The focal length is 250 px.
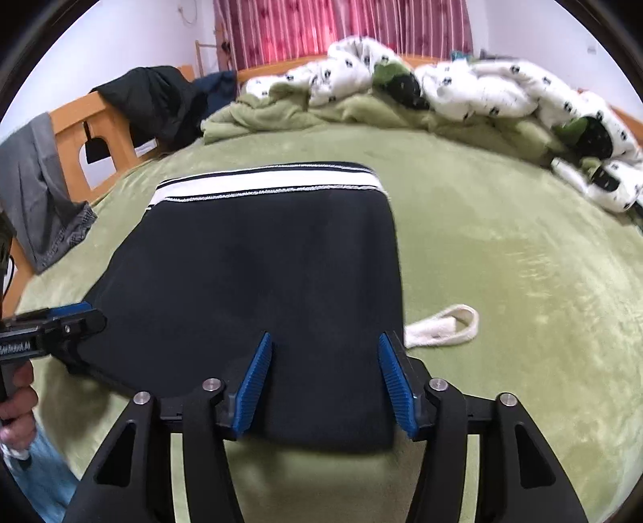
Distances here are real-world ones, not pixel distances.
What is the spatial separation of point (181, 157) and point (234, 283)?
75.3 cm

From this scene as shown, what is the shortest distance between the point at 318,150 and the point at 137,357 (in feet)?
1.539

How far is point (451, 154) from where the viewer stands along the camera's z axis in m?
0.426

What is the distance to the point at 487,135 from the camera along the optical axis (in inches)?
18.20

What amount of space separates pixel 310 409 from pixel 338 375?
22 millimetres

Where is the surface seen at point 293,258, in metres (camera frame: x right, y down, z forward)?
(-0.022, -0.010, 0.163)

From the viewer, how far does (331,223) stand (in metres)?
0.177

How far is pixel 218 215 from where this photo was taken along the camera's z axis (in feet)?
0.697

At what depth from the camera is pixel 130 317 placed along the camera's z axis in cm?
14.1

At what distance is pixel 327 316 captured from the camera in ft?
0.436

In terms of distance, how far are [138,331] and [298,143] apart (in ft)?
1.716

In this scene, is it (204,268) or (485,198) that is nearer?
(204,268)

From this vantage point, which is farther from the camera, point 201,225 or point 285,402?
point 201,225

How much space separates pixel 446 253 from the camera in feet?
0.705

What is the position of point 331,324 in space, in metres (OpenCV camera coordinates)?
(0.003, 0.027, 0.130)

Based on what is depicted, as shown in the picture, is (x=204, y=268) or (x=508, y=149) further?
(x=508, y=149)

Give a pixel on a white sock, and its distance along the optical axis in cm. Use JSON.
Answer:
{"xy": [446, 326], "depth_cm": 15.2}

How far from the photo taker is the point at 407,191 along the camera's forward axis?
308 mm

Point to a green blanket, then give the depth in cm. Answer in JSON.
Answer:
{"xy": [502, 262], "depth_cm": 19.9}
